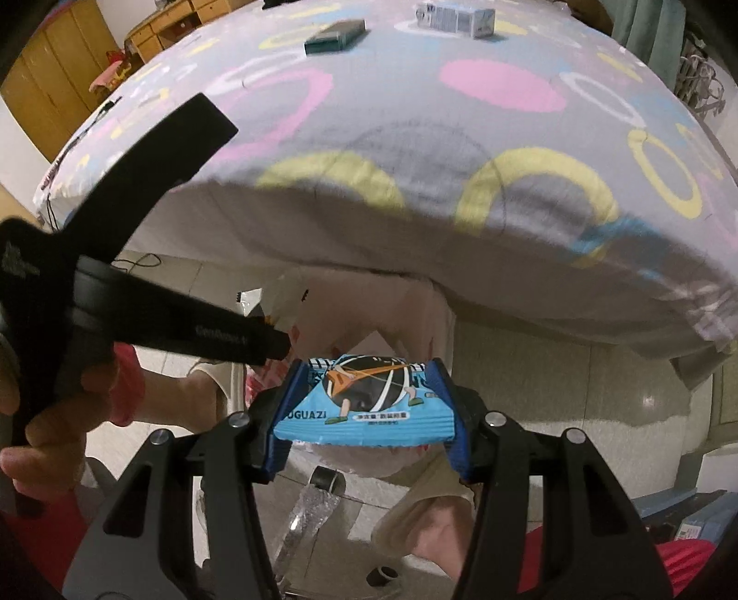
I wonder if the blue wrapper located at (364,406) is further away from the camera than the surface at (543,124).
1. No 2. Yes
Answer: 1. No
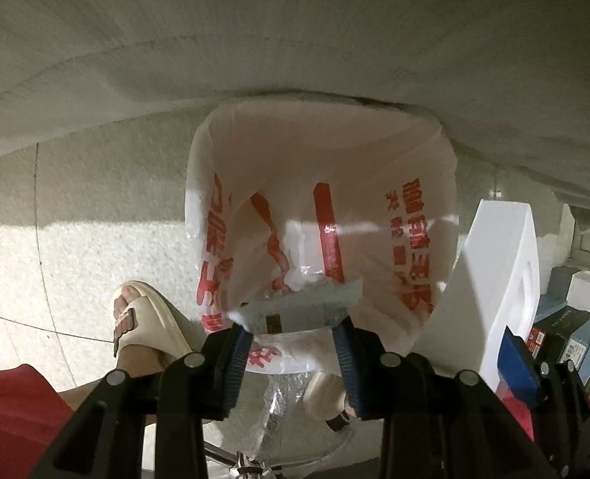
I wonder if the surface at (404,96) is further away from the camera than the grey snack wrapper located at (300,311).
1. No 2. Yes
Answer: 2. Yes
